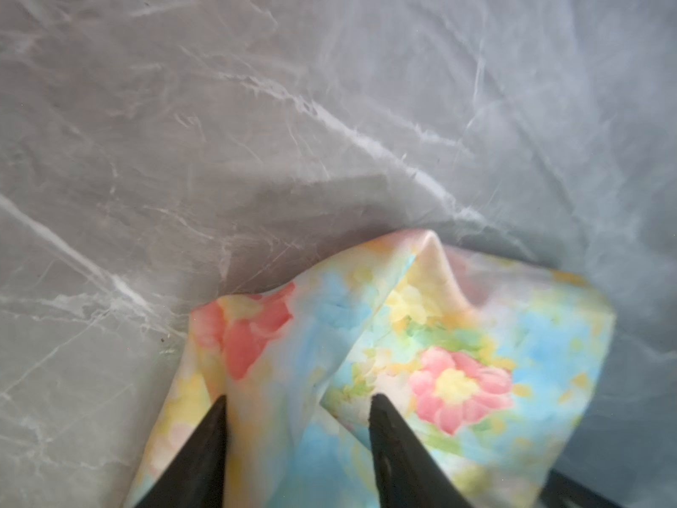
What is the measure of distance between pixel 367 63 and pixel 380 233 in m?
0.074

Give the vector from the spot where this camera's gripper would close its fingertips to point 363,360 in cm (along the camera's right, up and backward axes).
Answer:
(2.4, 0.2, -4.6)

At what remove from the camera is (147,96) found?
11.3cm

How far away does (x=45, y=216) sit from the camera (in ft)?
0.361

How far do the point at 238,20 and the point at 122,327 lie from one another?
141 mm

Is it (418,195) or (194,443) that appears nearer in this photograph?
(194,443)

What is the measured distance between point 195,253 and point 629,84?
0.756ft

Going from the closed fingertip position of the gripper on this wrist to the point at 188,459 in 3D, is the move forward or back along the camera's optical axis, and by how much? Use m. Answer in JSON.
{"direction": "back", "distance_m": 0.031}

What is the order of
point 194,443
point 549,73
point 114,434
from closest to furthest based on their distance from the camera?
point 194,443
point 114,434
point 549,73

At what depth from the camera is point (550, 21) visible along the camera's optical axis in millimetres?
148

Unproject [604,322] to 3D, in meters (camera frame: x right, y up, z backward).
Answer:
(0.115, -0.028, -0.141)

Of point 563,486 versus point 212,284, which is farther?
point 563,486

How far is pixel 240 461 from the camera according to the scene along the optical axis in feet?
0.231

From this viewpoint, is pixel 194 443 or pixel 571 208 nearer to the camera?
pixel 194 443

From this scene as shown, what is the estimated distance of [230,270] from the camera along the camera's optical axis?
0.432ft

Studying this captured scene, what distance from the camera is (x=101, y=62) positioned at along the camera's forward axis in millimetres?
107

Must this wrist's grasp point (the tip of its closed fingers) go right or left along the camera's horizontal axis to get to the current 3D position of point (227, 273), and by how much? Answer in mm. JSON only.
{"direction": "left", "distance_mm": 41}

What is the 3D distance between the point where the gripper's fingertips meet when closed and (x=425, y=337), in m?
0.071

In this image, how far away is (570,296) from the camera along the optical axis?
139 millimetres

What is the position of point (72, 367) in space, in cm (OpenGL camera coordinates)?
(-12.8, -5.1, -12.2)

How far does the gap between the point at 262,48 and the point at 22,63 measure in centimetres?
10.0

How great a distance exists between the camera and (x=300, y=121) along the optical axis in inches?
5.07

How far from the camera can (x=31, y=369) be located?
118mm

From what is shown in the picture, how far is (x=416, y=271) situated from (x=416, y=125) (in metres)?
0.066

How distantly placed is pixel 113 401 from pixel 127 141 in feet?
0.384

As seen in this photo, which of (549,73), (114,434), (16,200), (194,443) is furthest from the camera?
(549,73)

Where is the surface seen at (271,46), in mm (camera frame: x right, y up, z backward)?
(-30, 86, -121)
